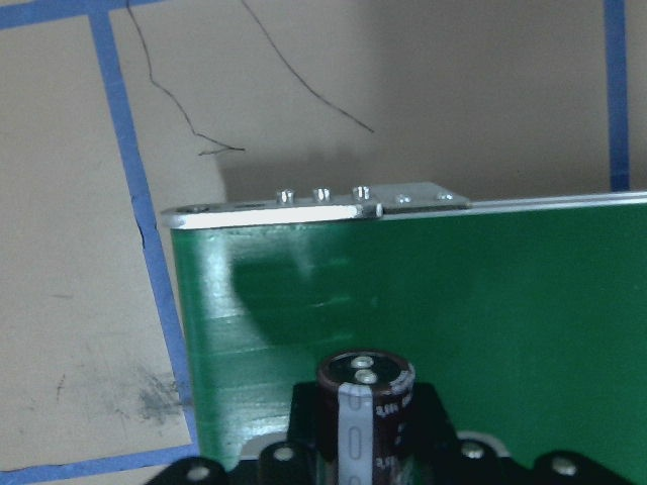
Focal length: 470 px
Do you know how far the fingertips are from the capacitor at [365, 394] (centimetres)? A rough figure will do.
roughly 3 cm
